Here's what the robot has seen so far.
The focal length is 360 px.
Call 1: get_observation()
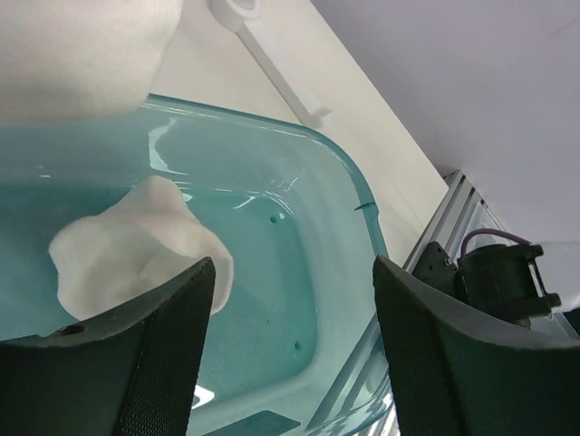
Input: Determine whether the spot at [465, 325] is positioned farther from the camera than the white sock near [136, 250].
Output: Nope.
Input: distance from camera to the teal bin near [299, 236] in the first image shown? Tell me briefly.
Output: Estimated at 38.5 centimeters.
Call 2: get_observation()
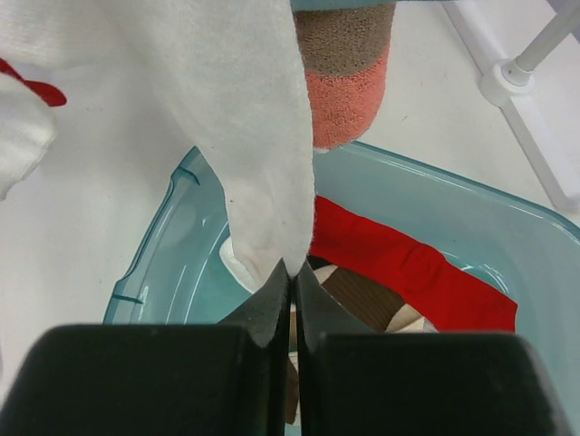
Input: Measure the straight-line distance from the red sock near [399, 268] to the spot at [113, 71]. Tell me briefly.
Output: It's about 37.0 centimeters.
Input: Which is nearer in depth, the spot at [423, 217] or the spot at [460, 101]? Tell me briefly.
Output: Pretty sure it's the spot at [423, 217].
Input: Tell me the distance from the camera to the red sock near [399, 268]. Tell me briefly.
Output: Around 31.4 centimeters.
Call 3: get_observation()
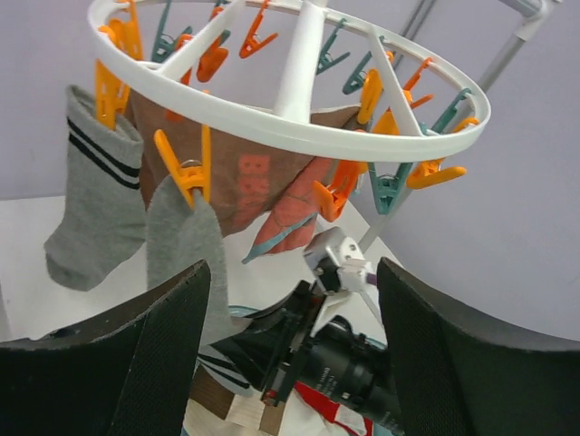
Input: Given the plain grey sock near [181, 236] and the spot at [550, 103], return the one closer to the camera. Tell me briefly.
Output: The plain grey sock near [181, 236].
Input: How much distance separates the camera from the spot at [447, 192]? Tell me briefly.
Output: 82.9 centimeters, roughly.
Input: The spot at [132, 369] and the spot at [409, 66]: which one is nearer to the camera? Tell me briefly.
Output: The spot at [132, 369] is nearer.
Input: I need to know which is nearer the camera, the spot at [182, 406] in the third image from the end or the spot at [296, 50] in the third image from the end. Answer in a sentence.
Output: The closer one is the spot at [182, 406] in the third image from the end.
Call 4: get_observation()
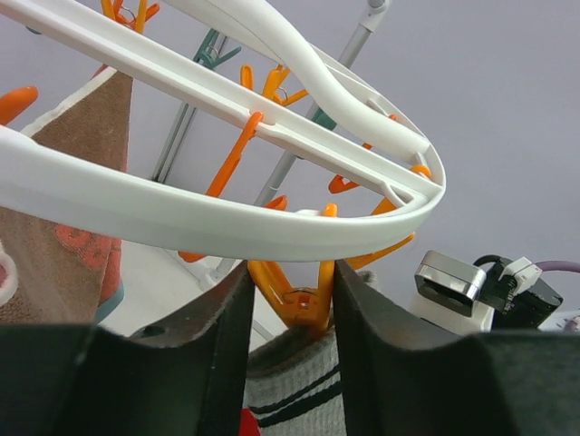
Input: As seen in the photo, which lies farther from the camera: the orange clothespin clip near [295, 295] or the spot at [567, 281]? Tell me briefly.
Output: Farther: the spot at [567, 281]
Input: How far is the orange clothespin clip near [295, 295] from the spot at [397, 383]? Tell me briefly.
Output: approx 7.8 centimeters
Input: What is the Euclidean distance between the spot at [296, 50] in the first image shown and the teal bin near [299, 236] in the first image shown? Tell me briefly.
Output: approx 28.5 centimeters
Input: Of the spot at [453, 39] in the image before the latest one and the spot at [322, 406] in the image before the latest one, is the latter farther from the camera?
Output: Nope.
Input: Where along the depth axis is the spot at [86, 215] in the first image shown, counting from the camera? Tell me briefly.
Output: It's roughly 27.4 centimeters from the lens.
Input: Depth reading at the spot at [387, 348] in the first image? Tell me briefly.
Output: 12.5 centimeters, roughly.
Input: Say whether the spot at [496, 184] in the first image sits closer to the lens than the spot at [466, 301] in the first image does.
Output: Nope.
